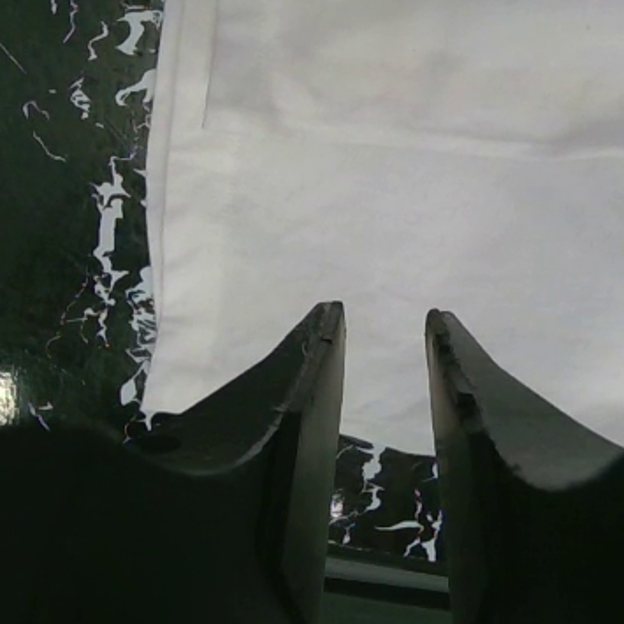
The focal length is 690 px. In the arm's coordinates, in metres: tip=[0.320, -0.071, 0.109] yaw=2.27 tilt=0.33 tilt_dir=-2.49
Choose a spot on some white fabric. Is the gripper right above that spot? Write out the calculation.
White fabric: pixel (589, 79)
Going straight down, the gripper lands at: (385, 147)
Gap right in the image: about 0.065 m
Gap up in the image: about 0.025 m
Image right, in the arm's axes = (cos(yaw), sin(yaw)) = (cos(2.27), sin(2.27)) = (-0.644, 0.765)
Image up, in the arm's axes = (-sin(yaw), cos(yaw)) = (-0.765, -0.644)
Move = gap right * image right + gap up * image up = 0.065 * (-0.644, 0.765) + 0.025 * (-0.765, -0.644) = (-0.061, 0.034) m
New position = tip + move = (0.320, -0.071) + (-0.061, 0.034) = (0.259, -0.037) m
Distance to move = sqrt((-0.061)^2 + 0.034^2) = 0.070 m
Lined up (within 0.02 m)? 0.070 >= 0.02, so no
